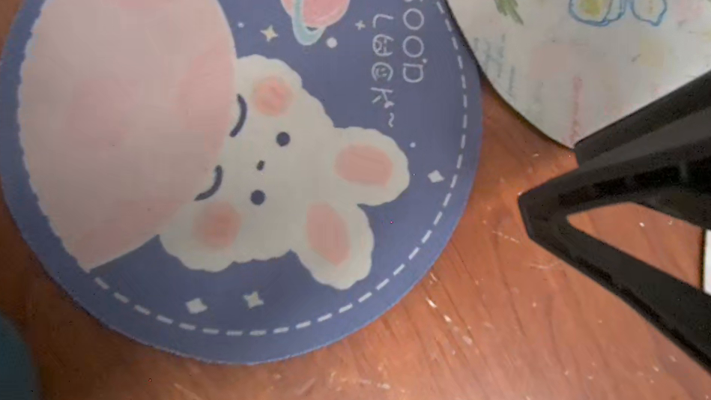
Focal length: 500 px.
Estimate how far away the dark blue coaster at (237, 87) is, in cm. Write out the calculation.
Physical size ≈ 17.7 cm
Edge pixels: (12, 211), (454, 27)
Size in the image = √((454 - 12)² + (211 - 27)²) = 479 px
Distance from the camera = focal length × physical size / size in the image = 500 × 17.7 / 479 = 18.5 cm
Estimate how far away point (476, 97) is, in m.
0.21
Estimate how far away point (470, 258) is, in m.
0.20
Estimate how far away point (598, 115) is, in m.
0.21
